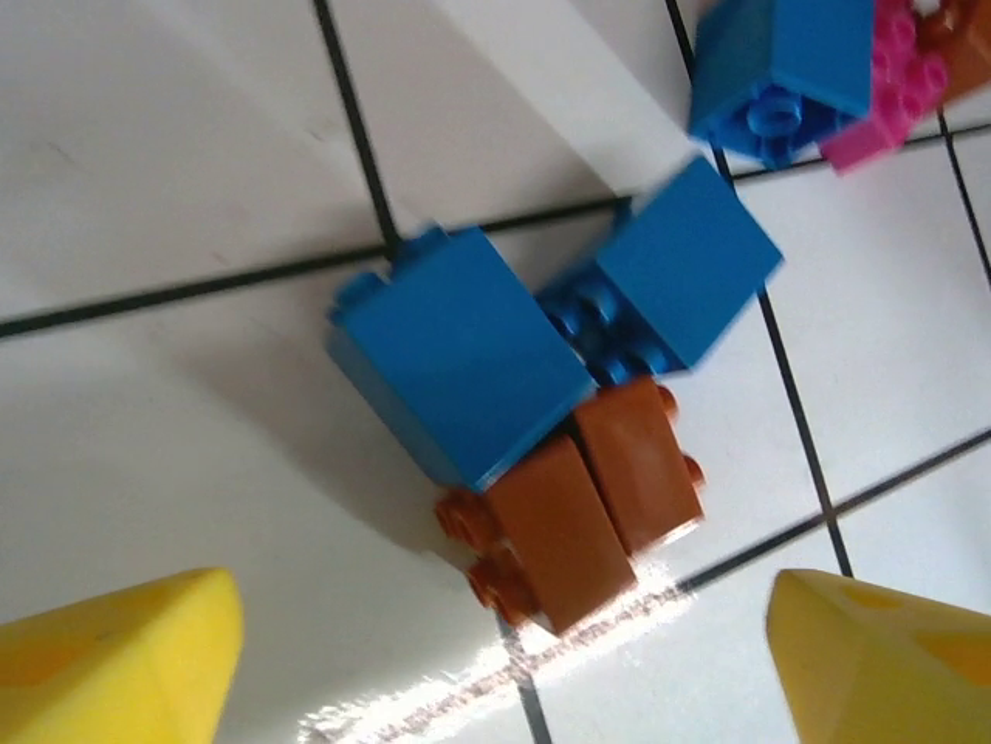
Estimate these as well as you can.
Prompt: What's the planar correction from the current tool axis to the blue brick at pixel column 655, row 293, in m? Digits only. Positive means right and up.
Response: [0.031, 0.032]

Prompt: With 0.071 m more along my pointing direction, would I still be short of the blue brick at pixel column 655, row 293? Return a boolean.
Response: false

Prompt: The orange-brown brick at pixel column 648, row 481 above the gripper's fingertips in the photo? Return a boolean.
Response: true

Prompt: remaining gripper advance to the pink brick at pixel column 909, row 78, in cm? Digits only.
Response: 12.7

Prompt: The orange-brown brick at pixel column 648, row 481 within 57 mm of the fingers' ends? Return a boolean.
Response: true

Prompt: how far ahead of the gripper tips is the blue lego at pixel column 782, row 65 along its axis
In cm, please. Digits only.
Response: 9.2

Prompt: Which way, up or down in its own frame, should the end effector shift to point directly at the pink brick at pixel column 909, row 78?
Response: up

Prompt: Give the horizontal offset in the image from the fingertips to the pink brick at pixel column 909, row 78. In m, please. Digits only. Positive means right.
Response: 0.118

